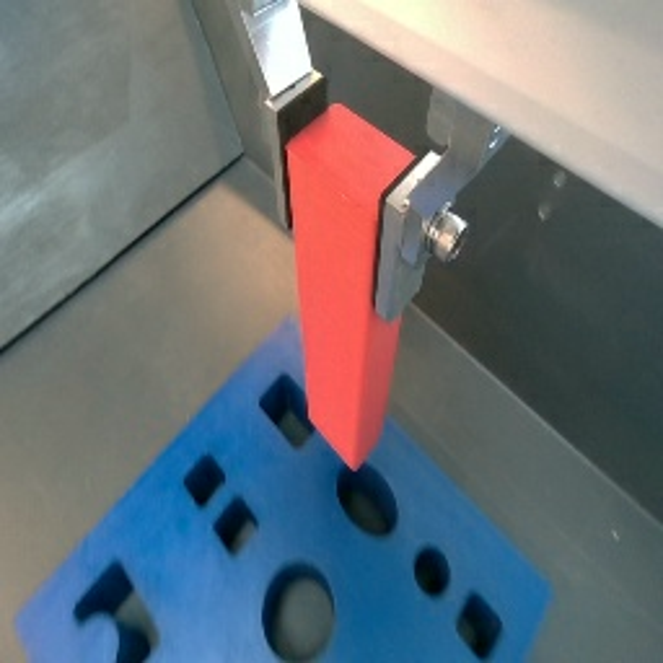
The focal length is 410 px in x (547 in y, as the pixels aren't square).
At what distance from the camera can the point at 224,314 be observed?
389 millimetres

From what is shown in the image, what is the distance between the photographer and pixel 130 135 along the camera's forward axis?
1.397 ft

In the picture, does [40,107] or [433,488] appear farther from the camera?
[40,107]

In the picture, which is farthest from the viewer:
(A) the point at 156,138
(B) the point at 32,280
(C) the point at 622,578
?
(A) the point at 156,138

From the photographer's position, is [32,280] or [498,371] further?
[32,280]

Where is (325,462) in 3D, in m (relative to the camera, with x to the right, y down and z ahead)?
(0.001, 0.067, 0.275)

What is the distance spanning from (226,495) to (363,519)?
10.5 centimetres

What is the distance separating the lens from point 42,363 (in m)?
0.366

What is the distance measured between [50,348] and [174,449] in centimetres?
18.5

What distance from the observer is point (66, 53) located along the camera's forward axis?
395 mm

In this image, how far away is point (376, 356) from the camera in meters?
0.162

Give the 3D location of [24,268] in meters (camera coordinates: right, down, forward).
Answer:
(-0.283, -0.045, 0.378)

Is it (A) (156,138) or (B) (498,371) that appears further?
(A) (156,138)

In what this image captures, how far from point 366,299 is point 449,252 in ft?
0.112

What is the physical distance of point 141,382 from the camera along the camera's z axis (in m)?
0.358

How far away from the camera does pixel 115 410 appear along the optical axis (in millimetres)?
346

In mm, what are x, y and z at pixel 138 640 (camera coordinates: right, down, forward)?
(-120, 150, 259)

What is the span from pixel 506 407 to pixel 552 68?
31.6cm

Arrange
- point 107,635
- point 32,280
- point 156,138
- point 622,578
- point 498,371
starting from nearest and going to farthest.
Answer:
1. point 107,635
2. point 622,578
3. point 498,371
4. point 32,280
5. point 156,138

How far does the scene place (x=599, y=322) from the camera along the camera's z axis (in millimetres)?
278

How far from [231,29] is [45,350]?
0.998 feet

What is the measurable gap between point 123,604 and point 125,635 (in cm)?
4.1

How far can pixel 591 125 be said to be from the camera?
0.064 metres
